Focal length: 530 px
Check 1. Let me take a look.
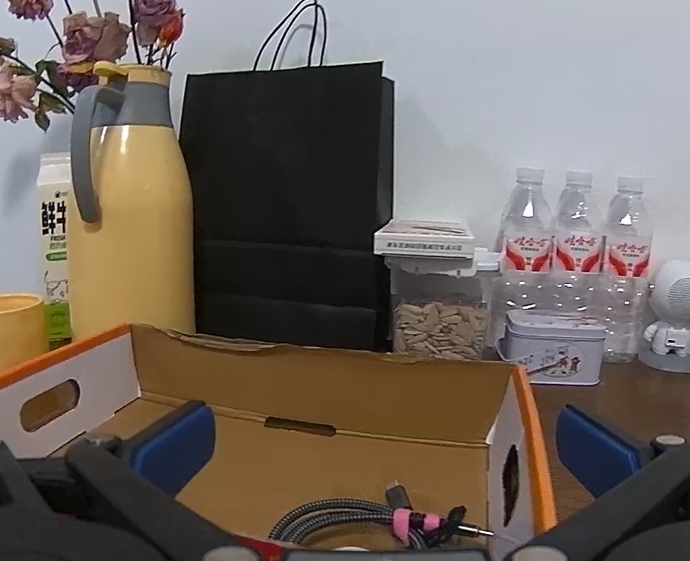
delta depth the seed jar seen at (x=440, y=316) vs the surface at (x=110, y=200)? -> 77 mm
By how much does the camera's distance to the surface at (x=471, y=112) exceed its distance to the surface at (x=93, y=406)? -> 236 mm
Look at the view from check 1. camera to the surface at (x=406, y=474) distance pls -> 340 mm
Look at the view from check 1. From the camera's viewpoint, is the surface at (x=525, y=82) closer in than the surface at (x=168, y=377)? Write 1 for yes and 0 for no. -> 0
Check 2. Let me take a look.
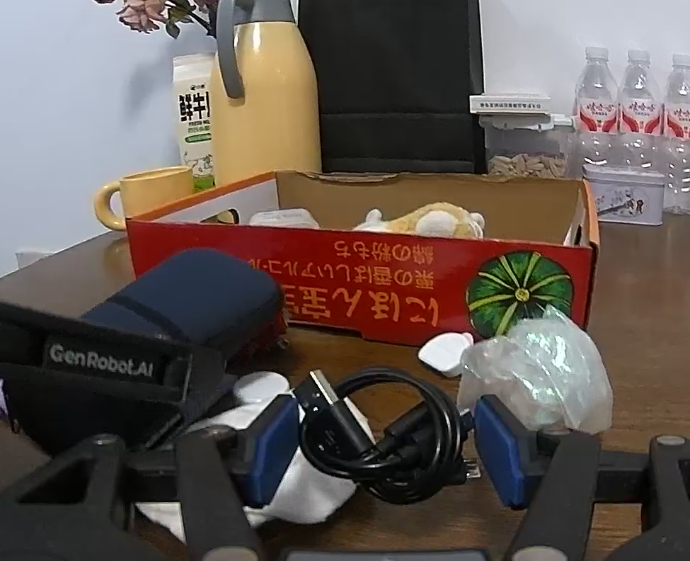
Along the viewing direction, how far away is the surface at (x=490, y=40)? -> 690 mm
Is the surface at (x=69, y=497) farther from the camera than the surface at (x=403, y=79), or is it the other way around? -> the surface at (x=403, y=79)
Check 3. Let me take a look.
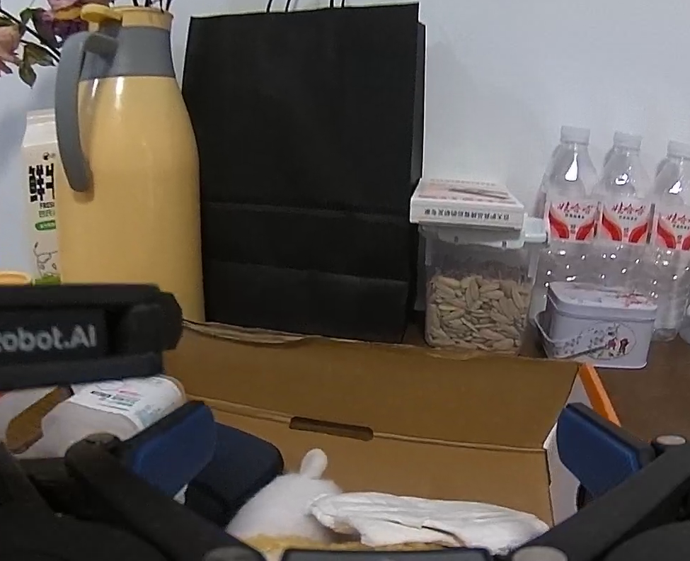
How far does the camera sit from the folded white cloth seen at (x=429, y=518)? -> 172 mm
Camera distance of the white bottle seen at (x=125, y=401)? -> 295 mm
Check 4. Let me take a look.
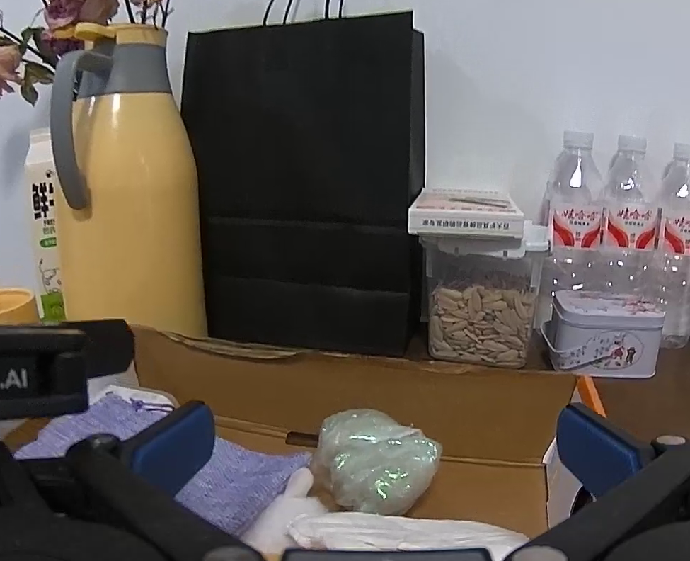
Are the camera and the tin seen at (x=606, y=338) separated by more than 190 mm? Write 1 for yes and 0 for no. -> 1
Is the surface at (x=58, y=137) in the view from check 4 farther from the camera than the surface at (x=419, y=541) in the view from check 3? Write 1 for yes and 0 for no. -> 1
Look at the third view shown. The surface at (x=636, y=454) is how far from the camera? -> 89 mm
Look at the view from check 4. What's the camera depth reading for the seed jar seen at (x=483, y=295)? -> 462 mm
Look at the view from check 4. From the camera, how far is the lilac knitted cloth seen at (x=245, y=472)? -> 247 mm
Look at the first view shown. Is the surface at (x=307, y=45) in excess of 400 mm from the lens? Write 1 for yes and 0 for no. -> 1
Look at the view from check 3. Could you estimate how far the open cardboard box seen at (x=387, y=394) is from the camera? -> 339 mm
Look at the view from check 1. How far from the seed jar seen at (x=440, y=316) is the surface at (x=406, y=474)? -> 222 mm
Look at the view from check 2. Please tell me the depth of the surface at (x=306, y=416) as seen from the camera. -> 143 mm
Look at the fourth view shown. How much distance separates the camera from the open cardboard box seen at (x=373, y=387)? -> 330 mm
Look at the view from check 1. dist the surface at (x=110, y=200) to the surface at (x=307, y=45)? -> 344 mm
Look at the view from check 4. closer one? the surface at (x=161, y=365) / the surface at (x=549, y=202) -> the surface at (x=161, y=365)
